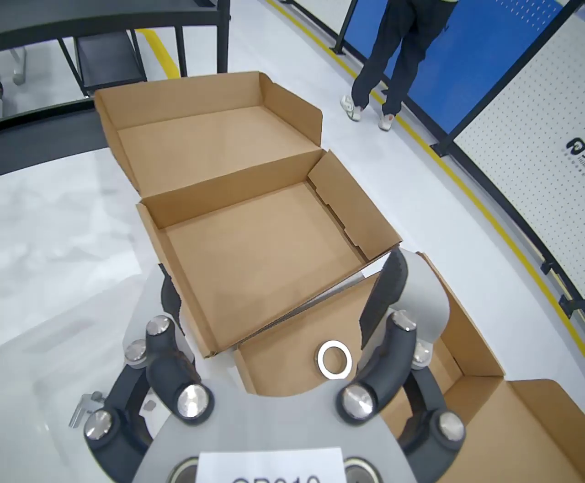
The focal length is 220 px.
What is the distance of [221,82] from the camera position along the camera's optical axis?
0.422m

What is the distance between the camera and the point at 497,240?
1.359m

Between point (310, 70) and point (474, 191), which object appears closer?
point (474, 191)

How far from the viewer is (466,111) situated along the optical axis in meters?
1.379

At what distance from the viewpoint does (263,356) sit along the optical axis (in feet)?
0.947

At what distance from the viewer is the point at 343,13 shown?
1817mm

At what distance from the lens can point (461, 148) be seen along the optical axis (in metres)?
1.469

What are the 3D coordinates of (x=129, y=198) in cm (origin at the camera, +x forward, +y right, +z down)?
(34.2, -24.7, -6.4)

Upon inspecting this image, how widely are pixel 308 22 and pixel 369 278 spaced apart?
3.071 m

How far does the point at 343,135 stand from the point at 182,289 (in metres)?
1.527

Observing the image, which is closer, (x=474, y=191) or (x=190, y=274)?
(x=190, y=274)

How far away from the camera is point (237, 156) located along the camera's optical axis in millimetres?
347

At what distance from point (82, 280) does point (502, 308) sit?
67.81 inches

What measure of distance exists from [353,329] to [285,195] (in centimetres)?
24.8

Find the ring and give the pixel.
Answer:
(335,360)

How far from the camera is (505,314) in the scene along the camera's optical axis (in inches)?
44.54

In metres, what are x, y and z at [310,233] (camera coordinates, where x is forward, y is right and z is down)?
(0.381, 0.040, -0.009)

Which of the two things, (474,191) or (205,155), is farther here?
(474,191)
